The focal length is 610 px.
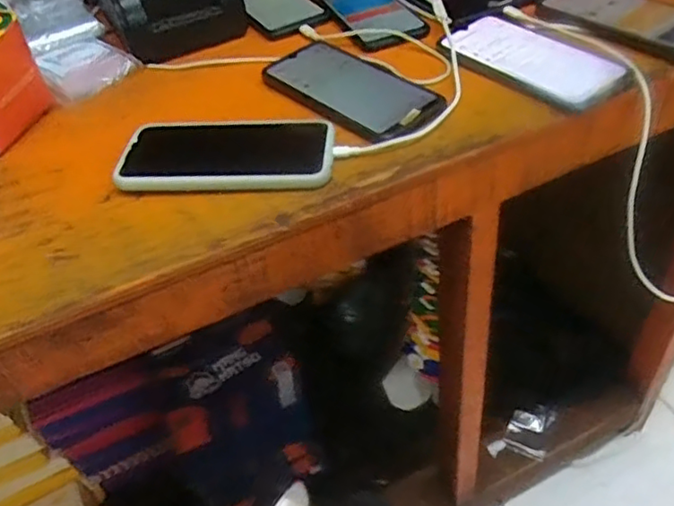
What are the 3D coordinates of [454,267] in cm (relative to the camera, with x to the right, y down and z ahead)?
(12.8, 1.6, 66.3)

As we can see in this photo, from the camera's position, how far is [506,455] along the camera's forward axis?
41.05 inches

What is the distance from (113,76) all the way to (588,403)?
1.01 metres

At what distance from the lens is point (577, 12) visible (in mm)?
619

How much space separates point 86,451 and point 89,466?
3.9 cm

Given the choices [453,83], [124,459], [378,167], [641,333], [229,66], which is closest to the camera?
[378,167]

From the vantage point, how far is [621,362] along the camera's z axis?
1.16 m

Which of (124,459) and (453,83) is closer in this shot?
(453,83)

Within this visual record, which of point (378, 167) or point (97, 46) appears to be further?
point (97, 46)

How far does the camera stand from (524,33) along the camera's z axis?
59.8cm

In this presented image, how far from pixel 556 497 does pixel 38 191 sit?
104.1cm

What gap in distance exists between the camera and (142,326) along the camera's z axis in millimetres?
442

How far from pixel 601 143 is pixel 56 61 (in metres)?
0.54

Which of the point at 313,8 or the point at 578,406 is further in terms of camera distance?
the point at 578,406

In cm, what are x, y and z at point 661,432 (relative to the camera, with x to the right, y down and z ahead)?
(62.3, 34.5, 116.5)

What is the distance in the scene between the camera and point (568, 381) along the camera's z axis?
3.908 ft

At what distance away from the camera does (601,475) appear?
1.14 meters

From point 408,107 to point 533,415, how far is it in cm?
73.4

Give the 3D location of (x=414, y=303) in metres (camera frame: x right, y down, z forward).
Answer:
(0.137, 0.090, 1.084)

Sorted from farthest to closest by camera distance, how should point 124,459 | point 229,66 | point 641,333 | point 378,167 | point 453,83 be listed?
point 641,333 → point 124,459 → point 229,66 → point 453,83 → point 378,167

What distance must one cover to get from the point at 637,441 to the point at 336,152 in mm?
967

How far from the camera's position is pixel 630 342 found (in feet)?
3.77

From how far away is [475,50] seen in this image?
58.0cm
